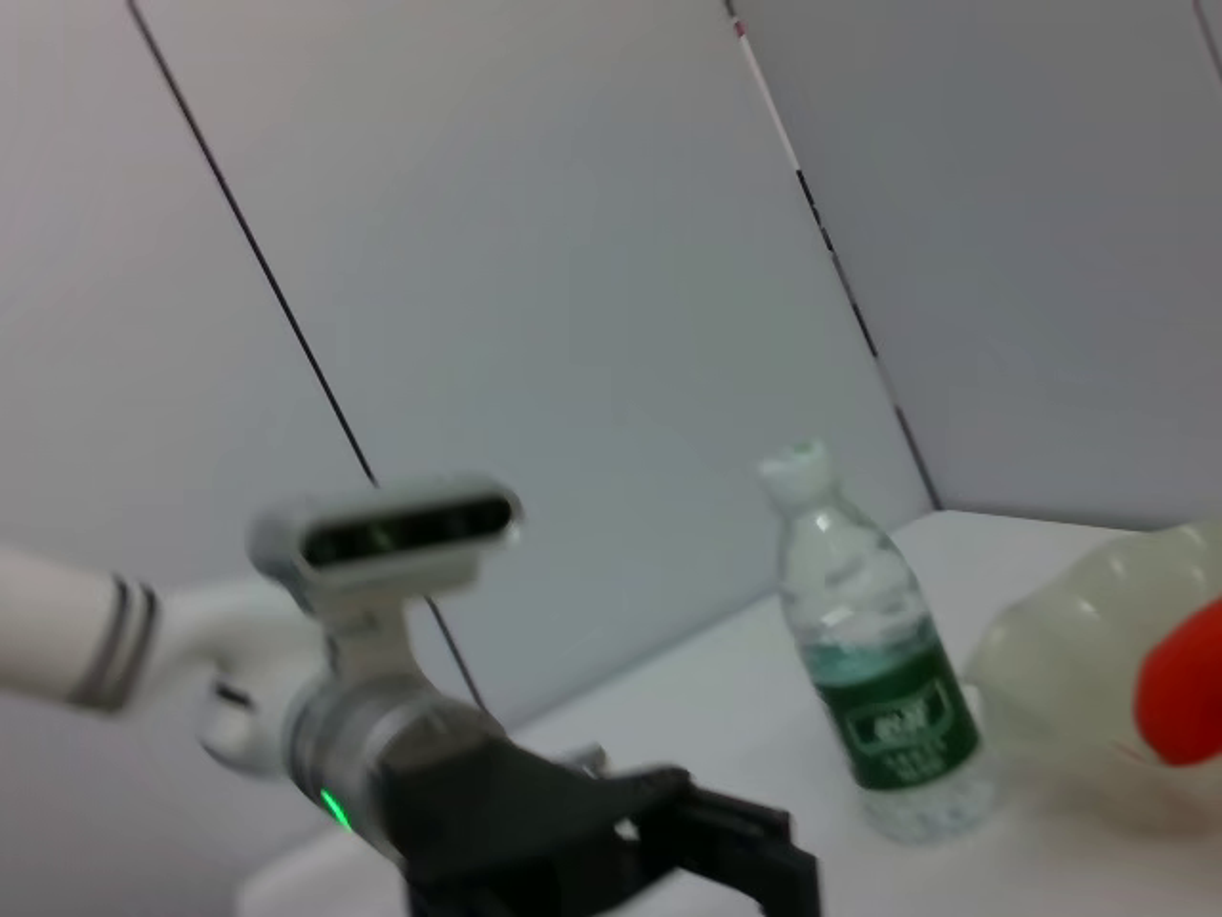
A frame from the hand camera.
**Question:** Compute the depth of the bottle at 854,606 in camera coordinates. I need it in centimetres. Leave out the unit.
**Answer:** 48.3

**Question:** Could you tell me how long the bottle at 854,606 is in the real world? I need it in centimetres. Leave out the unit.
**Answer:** 17.8

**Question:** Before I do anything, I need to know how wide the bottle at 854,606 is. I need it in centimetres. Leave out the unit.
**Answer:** 5.7

